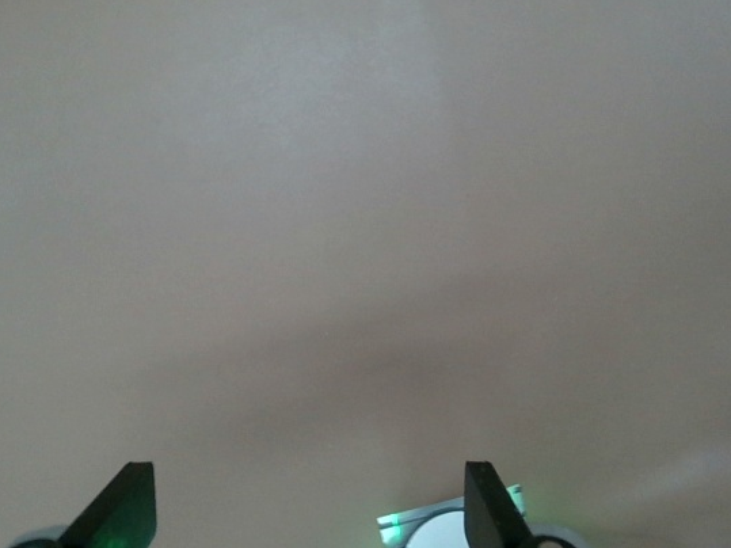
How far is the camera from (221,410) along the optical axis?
65.1 cm

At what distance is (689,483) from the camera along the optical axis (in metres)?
0.73

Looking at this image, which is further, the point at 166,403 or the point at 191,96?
the point at 166,403

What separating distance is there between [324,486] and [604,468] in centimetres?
37.5

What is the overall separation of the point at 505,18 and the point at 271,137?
0.974 feet

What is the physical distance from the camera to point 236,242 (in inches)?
24.21

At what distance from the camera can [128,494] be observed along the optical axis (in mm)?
130

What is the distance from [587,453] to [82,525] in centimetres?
71.7

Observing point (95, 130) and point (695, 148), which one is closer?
point (95, 130)

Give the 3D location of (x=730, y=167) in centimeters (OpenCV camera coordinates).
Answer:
(44.4, -13.0, 65.3)

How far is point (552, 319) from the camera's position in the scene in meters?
0.67

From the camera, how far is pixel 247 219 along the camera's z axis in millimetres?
611

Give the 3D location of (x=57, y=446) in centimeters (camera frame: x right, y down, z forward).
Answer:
(-38.7, 21.7, 64.1)

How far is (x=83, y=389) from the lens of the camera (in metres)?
0.63

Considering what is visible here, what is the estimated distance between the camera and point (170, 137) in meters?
0.59

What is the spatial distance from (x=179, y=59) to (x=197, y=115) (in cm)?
6.4

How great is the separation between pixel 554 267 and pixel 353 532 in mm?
433

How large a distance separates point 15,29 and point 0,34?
0.02m

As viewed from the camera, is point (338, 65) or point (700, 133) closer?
point (338, 65)

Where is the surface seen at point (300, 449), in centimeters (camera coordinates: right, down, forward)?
(-8.4, 22.5, 67.0)

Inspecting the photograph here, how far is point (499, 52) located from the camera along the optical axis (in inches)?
23.73
